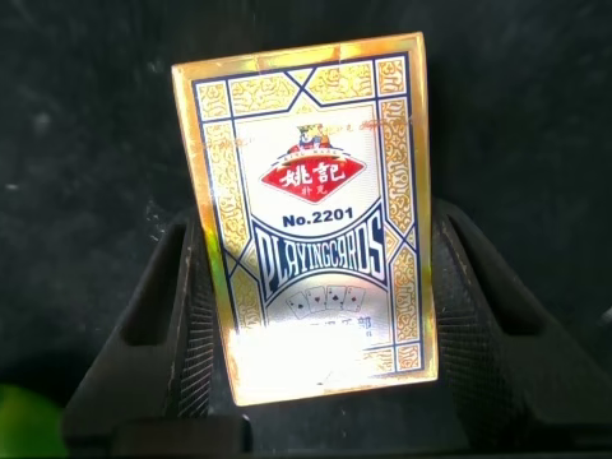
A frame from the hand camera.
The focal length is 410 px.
sensor-to-pixel [251, 270] distance: 0.114m
estimated depth of the playing-card box at pixel [315, 218]: 0.112m
distance from camera to pixel [423, 142]: 0.112m
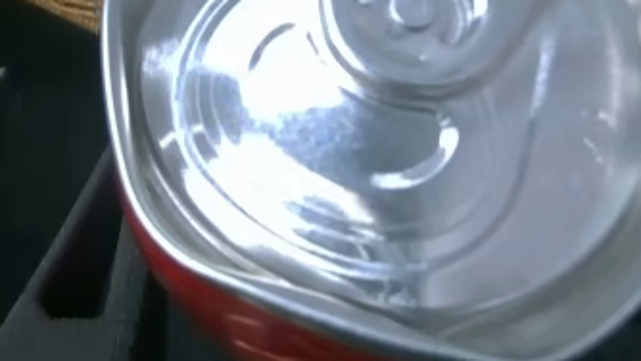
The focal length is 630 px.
sensor-to-red soda can at pixel [407, 89] distance: 0.083m
estimated depth of pixel [148, 64]: 0.086m
distance from camera to pixel [365, 323]: 0.075m
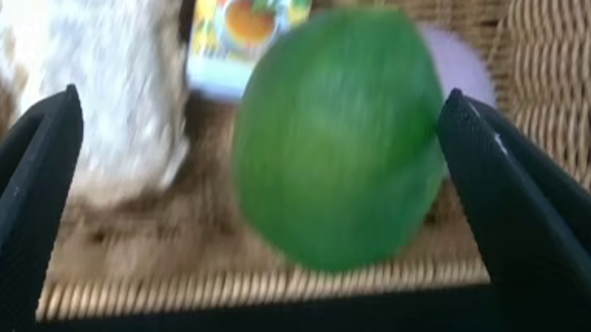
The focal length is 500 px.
sensor-to-pixel [74, 186] distance: 0.174m
estimated depth of pixel [405, 5]: 0.239m
distance from camera to pixel [233, 297]: 0.161m
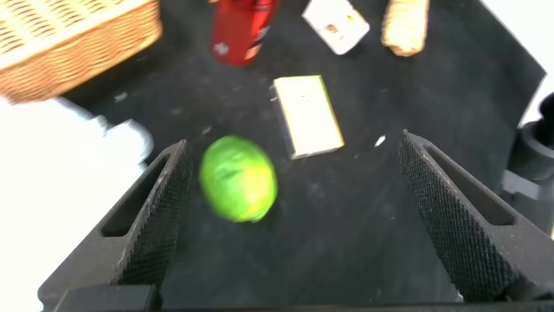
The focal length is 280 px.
sensor-to-pixel [293, 140] distance: 0.319m
estimated depth of the fruit at pixel [237, 180]: 0.236m
distance from camera to pixel [403, 110]: 0.418m
